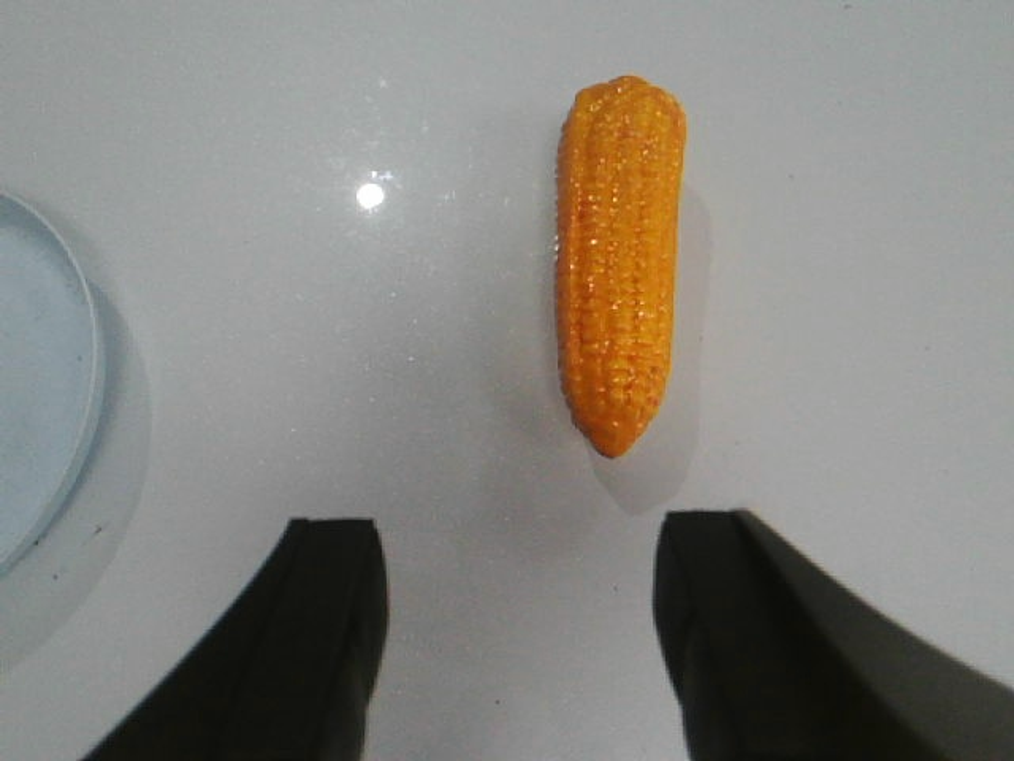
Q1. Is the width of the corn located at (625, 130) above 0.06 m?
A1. No

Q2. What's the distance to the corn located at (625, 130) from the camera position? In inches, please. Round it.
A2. Estimated at 10 in.

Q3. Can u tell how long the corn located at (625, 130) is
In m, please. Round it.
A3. Roughly 0.13 m at its longest.

